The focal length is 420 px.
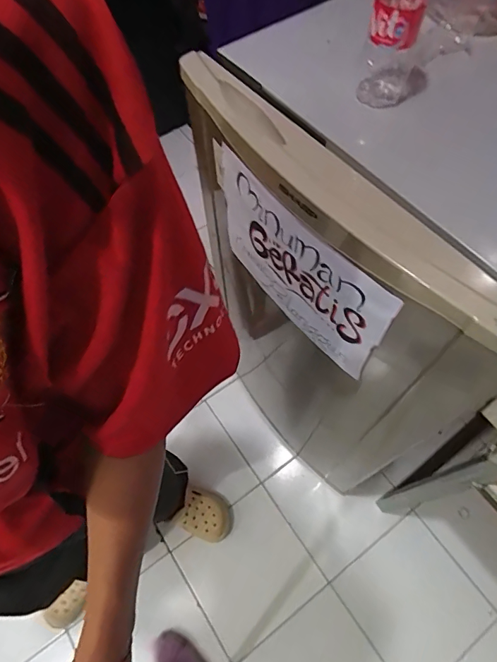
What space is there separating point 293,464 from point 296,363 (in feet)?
0.973

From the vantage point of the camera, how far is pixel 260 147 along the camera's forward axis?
0.440m

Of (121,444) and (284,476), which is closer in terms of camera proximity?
(121,444)

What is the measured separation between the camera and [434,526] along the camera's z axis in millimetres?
1109

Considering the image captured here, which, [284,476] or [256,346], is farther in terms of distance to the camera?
[256,346]

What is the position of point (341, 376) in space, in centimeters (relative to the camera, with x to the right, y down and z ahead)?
(27.5, 13.4, 123.0)

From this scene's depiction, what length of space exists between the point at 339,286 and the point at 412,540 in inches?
37.24

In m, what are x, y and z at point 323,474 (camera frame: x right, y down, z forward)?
(0.211, 0.401, 1.164)

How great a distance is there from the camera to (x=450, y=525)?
1109 millimetres

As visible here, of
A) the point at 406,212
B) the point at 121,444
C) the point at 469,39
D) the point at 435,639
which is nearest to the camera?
the point at 121,444

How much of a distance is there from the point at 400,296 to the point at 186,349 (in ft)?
0.714

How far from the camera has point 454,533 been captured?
1.106 m

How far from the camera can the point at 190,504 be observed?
1.108 m

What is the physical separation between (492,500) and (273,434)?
0.684m

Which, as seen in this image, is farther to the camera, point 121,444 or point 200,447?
point 200,447

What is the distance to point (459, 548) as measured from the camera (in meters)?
1.097

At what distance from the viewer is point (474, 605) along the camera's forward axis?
1.060m

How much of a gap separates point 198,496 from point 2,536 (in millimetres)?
838

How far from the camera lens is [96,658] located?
353 millimetres

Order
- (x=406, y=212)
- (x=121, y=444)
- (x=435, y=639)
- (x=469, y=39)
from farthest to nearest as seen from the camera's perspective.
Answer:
(x=435, y=639) > (x=469, y=39) > (x=406, y=212) > (x=121, y=444)

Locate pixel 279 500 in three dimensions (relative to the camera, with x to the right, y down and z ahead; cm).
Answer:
(8.7, 47.4, 116.8)

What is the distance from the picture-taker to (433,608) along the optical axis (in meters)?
1.054

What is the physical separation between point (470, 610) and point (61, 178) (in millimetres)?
1339
